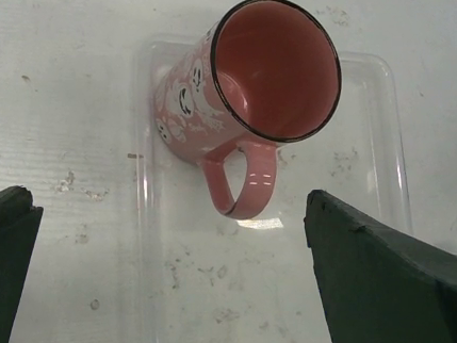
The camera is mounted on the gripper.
1. In image coordinates, must the handle at (260,151) move up or down to reach the pink mug at (247,95)?
Up.
2. quick one: does the pink mug at (247,95) have to move left or right to line up with the gripper?
Left.
3. Need to move the gripper away from the handle at (260,151) — which way sideways should it go?
Left.
4. Does forward motion of 2 inches put the gripper's fingertips on the far side of the point level with the handle at (260,151)?
No.
